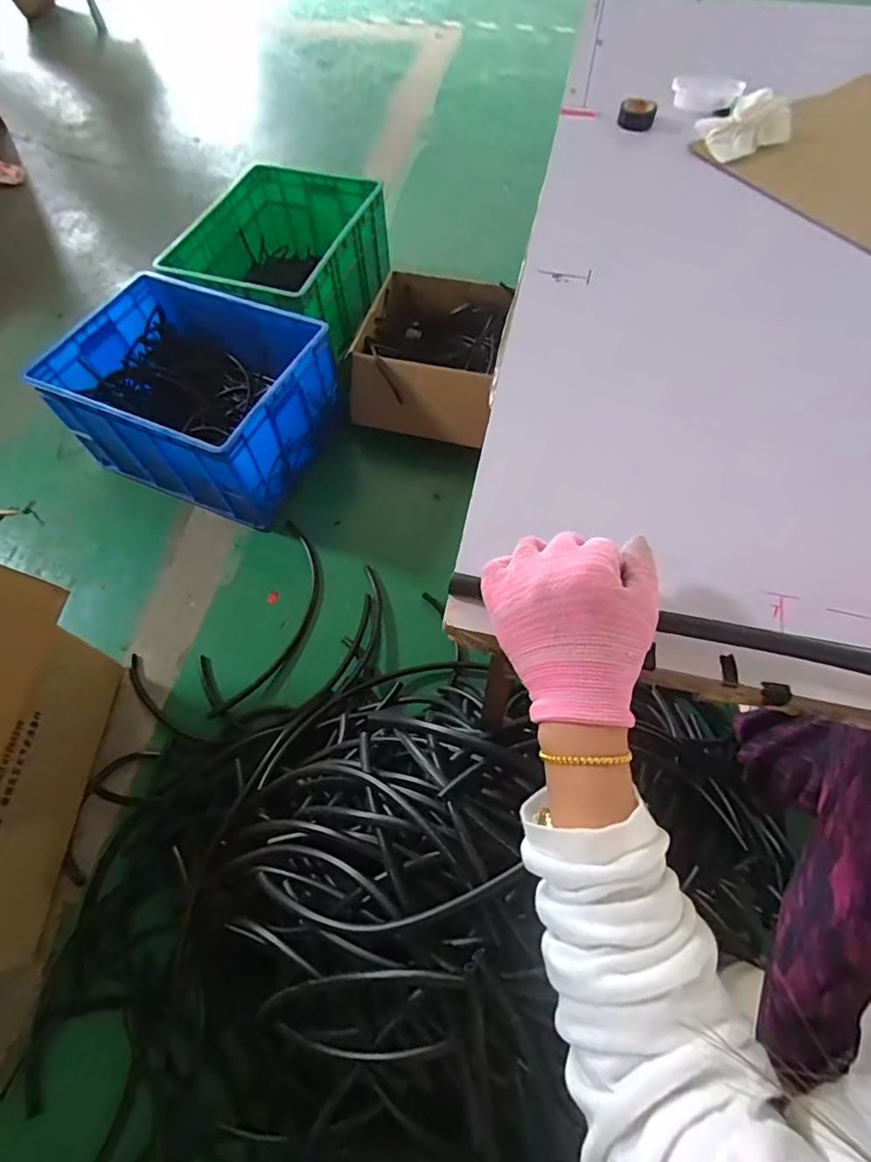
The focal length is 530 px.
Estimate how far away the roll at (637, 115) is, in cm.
65.2
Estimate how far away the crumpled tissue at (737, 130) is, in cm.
62.9
